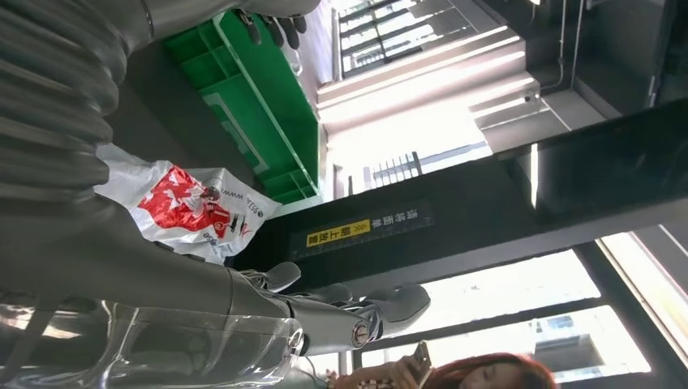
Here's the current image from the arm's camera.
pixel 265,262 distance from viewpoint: 19.3 inches.
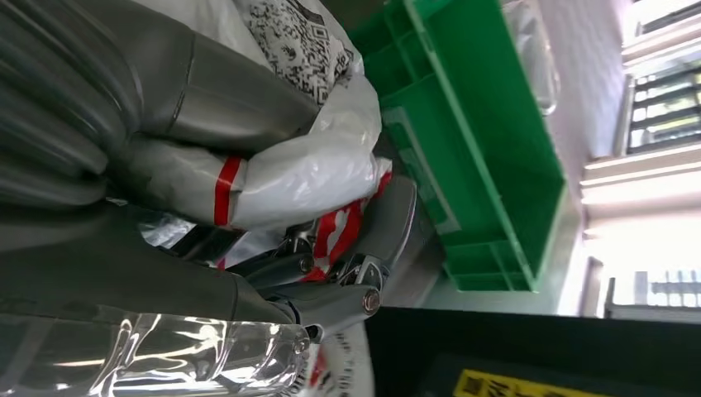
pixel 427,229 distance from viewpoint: 16.6 inches.
